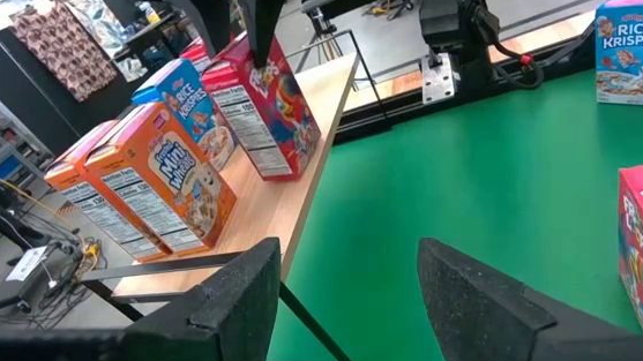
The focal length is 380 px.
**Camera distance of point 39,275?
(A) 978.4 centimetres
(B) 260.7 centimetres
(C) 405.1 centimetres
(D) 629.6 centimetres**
B

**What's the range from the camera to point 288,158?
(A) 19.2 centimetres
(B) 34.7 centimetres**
B

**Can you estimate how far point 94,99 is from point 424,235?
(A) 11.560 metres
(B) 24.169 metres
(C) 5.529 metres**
C

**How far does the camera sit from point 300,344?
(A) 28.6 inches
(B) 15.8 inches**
B

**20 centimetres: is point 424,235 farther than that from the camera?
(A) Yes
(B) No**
A

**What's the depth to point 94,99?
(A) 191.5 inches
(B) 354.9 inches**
A

